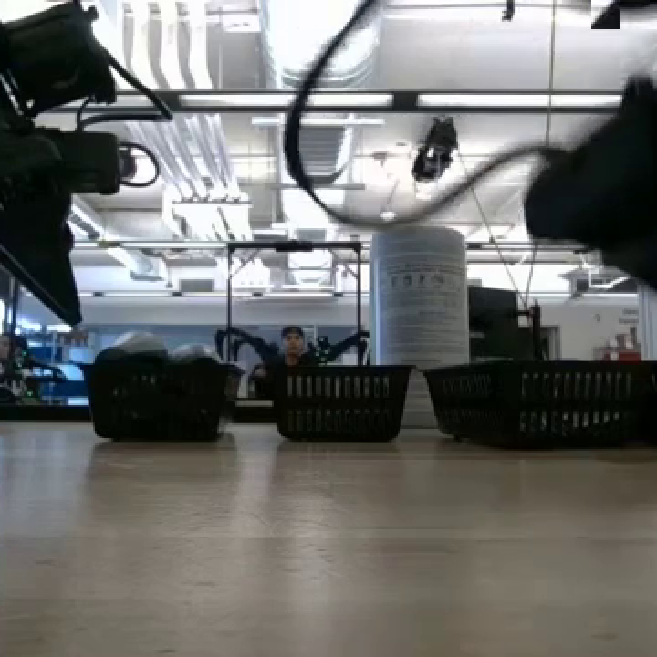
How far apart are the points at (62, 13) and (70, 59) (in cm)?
4.9
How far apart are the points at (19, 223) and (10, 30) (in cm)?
16.4
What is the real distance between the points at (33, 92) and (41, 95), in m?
0.013
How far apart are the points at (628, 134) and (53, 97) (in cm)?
42.5
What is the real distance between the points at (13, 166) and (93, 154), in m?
0.097
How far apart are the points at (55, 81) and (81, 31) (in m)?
0.041
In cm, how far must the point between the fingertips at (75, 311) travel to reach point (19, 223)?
7.4
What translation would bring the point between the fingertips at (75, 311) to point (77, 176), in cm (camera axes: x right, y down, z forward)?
-0.5, -10.4, 1.6
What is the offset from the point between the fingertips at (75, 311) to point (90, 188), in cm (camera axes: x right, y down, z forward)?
-0.4, -10.0, 4.1
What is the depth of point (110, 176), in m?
0.463
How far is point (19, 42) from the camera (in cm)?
43.0
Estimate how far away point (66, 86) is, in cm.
45.0
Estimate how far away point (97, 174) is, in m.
0.456
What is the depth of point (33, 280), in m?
0.460
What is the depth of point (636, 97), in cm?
14.7
